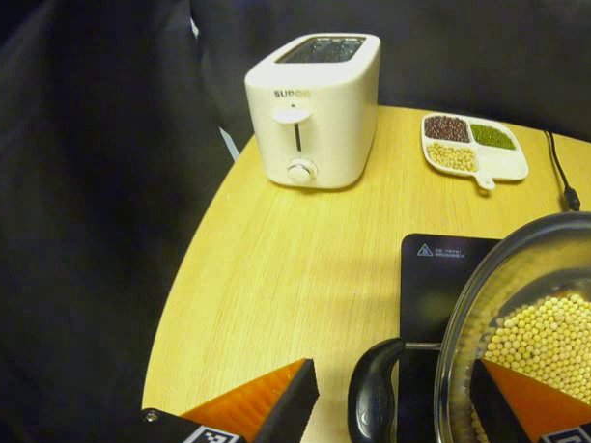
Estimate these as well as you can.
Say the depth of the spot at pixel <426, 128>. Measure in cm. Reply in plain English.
Seen from the camera, the spot at pixel <426, 128> lies at a depth of 40.3 cm.

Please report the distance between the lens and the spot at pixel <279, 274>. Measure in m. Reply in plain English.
In camera coordinates, the spot at pixel <279, 274> has a depth of 0.294 m.

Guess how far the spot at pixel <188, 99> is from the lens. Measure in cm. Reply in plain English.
The spot at pixel <188, 99> has a depth from the camera of 56.4 cm.

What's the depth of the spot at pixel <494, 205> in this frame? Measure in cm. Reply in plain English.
Along the camera's viewing axis, the spot at pixel <494, 205> is 31.2 cm out.

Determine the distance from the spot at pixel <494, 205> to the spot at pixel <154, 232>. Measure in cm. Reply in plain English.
Measured point to point, the spot at pixel <494, 205> and the spot at pixel <154, 232> are 61.3 cm apart.

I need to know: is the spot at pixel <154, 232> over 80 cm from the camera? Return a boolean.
false

